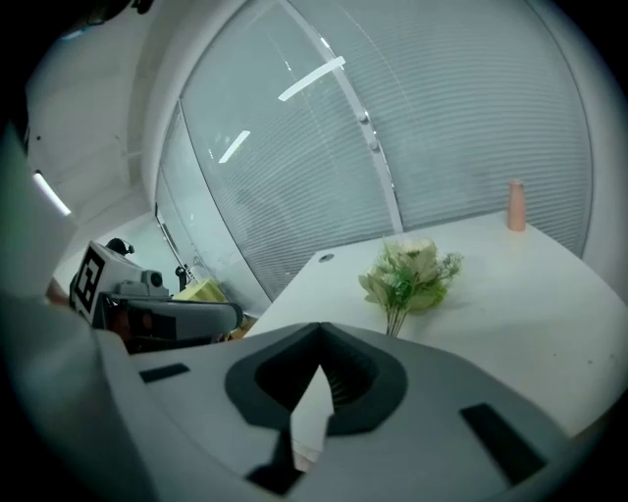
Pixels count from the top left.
Input: How far from the camera would you say the spot at [229, 310] is (cm)? A rough figure will do. Return JSON.
Output: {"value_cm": 12}
Input: How far does the spot at [364, 293] sit from the spot at [229, 310] (cm)? A rough figure will do. Return JSON.
Output: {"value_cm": 31}
Input: depth of the spot at [395, 212]
I need it in cm. A rough figure will do. Return JSON.
Output: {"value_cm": 52}
Input: What's the camera depth reading for the spot at [322, 199] (cm)? A rough figure will do. Return JSON.
Output: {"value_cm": 65}
Input: Check whether the distance from the camera to the spot at [323, 148] exceeds 110 cm. Return JSON.
Output: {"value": false}
Input: Out of the spot at [242, 331] and the spot at [364, 293], which one is the farther away? Return JSON.
Output: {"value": "spot at [242, 331]"}
Input: Report the point-to-point distance between the spot at [322, 199] and the spot at [350, 174]. I need it in cm. A rough figure will do. Return JSON.
Output: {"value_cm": 17}
